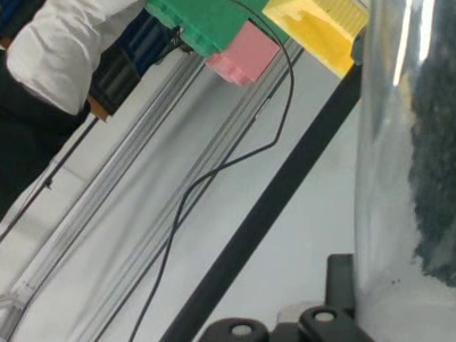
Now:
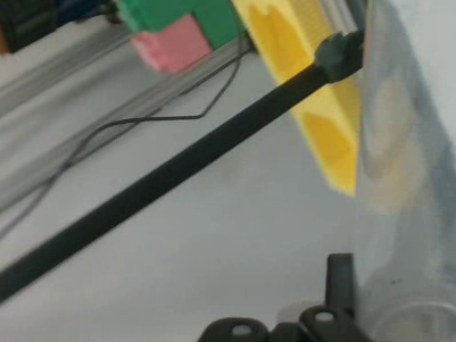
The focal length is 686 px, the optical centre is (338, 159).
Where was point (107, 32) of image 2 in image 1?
[186, 61]
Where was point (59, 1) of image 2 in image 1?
[132, 53]
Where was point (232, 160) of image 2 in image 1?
[333, 147]
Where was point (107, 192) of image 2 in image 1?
[235, 213]
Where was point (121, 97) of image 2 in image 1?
[217, 120]
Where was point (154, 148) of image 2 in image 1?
[261, 158]
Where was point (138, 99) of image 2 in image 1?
[232, 117]
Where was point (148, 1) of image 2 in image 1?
[206, 25]
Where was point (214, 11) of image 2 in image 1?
hidden
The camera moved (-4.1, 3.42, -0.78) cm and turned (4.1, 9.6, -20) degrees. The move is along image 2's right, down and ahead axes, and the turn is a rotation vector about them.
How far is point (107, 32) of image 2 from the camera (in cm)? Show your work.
Same point in image 1: (186, 61)
Lens distortion: small
Without the rotation = (186, 61) rotated by (-4.1, -9.6, 20) degrees = (101, 38)
Shift in x = 101 - 107 = -6 px, too small to triangulate
Depth by eye ~ 338.8 cm
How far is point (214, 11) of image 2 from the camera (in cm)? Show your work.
Same point in image 1: hidden, so can't triangulate
Depth by eye ~ 229.8 cm
